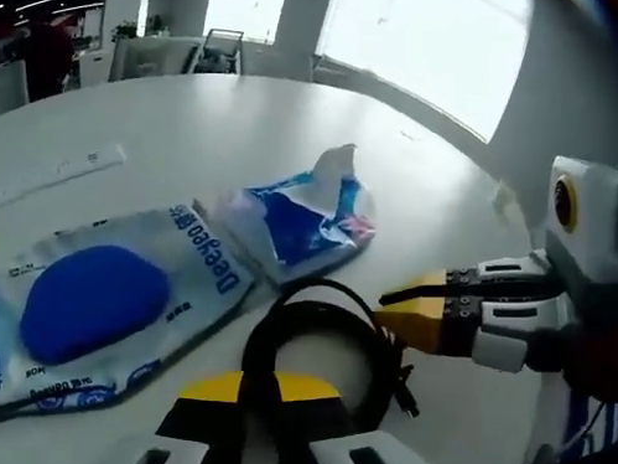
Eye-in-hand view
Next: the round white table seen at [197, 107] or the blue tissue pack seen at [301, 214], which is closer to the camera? The blue tissue pack
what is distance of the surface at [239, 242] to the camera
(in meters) ~0.201 meters
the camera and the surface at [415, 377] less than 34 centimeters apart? Yes
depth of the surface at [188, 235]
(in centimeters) ~18.2 centimeters
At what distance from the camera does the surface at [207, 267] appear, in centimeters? ~17.2 centimeters
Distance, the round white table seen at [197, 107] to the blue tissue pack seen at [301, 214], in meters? ~0.338 meters
